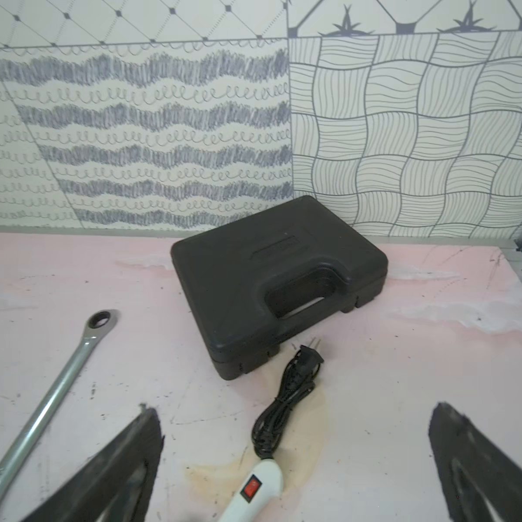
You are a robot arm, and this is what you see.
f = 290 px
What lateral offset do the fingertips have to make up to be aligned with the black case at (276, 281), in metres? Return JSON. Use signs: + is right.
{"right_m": -0.020}
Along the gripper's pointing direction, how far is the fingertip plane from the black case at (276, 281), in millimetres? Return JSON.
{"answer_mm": 228}
